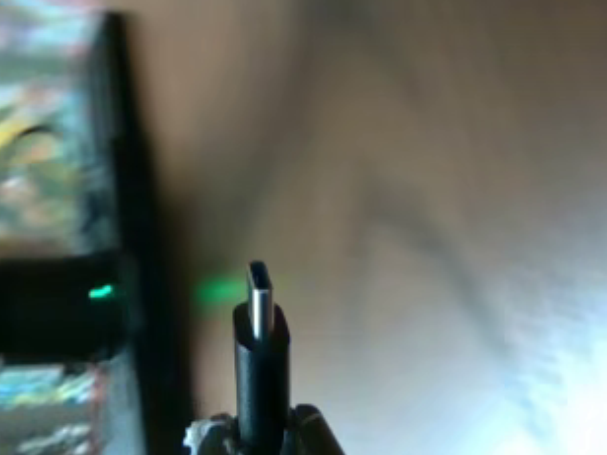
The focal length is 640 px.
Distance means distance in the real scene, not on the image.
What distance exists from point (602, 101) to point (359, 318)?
0.10 m

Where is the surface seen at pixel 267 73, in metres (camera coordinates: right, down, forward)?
(-0.016, -0.066, 0.273)

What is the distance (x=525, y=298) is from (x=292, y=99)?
0.421 ft

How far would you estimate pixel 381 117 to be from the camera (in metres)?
0.21

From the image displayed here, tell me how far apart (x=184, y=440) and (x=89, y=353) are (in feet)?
0.22

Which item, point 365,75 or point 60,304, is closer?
point 365,75

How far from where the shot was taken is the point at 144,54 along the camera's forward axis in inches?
15.83

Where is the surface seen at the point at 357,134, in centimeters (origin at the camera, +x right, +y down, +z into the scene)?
(1.8, -3.1, 22.0)

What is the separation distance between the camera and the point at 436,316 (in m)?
0.19

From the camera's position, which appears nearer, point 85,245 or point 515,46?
point 515,46

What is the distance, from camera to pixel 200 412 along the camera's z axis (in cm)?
31.8

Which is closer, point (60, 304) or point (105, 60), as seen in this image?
point (60, 304)

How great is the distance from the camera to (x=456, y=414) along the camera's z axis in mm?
180

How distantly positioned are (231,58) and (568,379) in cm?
21.0

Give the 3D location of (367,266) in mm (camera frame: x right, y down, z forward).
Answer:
(20, 13, 214)

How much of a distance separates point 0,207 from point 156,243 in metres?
1.19

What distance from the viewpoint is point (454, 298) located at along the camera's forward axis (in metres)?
0.18

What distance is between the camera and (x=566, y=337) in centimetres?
15.3

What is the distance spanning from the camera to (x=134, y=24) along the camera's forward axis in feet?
1.37

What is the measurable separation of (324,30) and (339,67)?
19 mm

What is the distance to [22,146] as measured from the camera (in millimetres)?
1187

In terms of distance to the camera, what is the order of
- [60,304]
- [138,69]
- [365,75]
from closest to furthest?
[365,75] → [60,304] → [138,69]

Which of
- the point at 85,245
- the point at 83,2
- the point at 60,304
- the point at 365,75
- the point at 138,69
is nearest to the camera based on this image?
the point at 365,75
